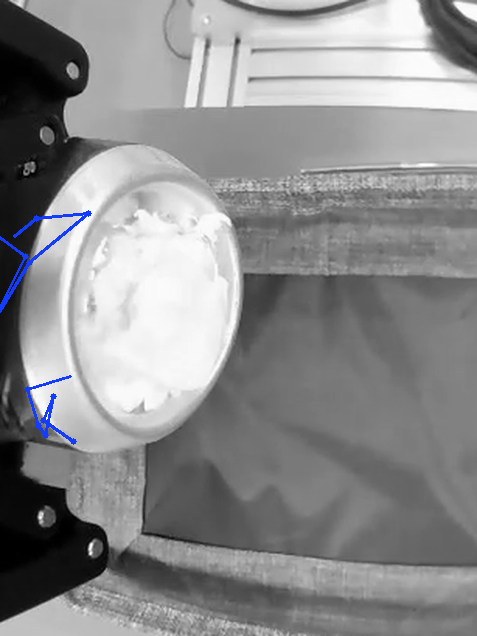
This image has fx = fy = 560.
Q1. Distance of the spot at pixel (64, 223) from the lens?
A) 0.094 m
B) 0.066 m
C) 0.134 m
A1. A)

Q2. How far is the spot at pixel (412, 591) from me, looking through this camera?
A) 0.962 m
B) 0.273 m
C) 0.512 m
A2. B)

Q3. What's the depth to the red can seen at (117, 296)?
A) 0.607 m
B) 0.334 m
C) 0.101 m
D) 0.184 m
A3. C)

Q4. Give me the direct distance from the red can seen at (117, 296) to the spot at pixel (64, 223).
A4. 0.017 m

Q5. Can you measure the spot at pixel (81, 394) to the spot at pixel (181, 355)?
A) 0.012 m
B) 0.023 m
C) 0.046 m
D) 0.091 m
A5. B)

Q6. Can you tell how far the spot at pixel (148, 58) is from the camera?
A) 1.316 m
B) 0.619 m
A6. A)

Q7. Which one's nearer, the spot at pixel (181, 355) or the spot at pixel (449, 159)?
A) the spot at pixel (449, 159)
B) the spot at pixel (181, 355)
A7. B)

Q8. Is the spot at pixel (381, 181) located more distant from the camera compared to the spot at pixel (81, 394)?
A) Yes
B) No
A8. A)

